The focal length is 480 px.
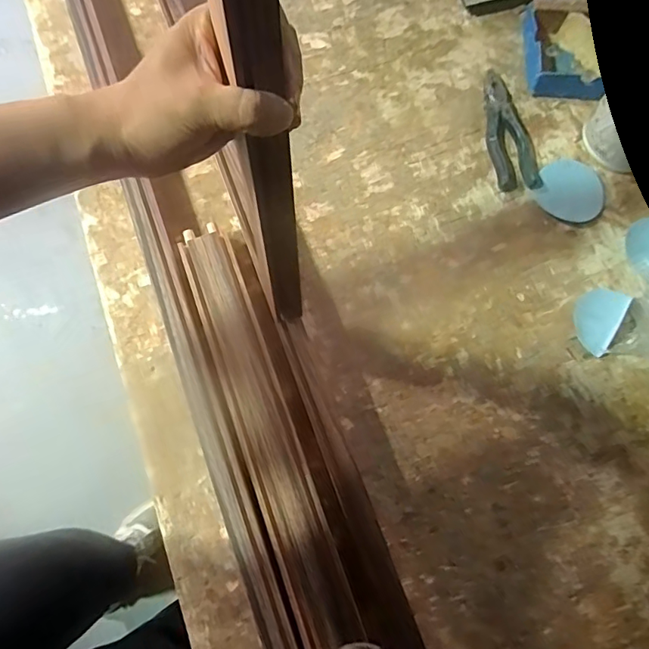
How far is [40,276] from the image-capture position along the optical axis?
140.1 cm

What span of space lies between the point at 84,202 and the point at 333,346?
380mm

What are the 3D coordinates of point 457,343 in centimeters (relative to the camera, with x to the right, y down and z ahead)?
(16.4, 2.4, 59.6)

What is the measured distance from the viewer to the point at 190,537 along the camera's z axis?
52.6 cm

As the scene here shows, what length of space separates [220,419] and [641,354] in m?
0.516

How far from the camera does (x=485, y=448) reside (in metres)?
0.565

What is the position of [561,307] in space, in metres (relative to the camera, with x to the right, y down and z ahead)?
(0.306, -0.022, 0.620)

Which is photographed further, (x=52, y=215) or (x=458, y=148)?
(x=52, y=215)

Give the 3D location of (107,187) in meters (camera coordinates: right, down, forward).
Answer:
(-0.292, -0.185, 0.647)

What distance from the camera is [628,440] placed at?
1.881 feet

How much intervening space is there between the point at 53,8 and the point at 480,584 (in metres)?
0.974

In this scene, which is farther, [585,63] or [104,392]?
[104,392]

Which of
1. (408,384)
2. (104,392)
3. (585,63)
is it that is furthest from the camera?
(104,392)

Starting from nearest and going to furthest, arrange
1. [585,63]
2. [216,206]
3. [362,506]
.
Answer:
[362,506], [216,206], [585,63]

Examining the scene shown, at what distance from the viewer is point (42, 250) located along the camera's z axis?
140.3 centimetres

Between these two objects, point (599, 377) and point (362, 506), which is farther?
point (599, 377)

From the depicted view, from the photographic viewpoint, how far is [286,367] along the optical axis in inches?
22.66

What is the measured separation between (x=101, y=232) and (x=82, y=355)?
891 millimetres

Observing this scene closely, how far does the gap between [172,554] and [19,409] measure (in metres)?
1.053

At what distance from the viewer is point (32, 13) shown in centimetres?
72.3

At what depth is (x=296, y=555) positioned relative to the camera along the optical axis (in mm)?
487

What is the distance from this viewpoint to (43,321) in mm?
1385

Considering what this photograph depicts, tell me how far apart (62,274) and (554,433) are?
4.451ft
